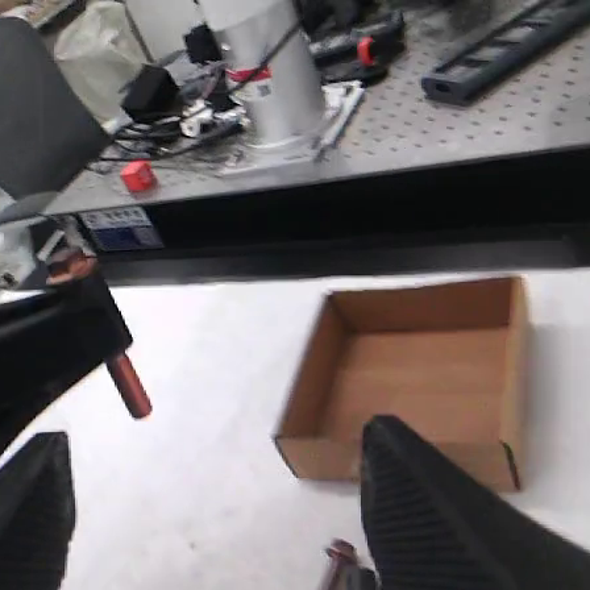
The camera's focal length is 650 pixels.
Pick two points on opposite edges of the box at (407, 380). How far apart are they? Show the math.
Physical size ≈ 15.3 cm
Edge pixels: (296, 376), (523, 385)
Apparent size = √((523 − 296)² + (385 − 376)²) = 227 px
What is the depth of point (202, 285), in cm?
73.2
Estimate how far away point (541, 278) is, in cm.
52.4
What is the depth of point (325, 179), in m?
0.666
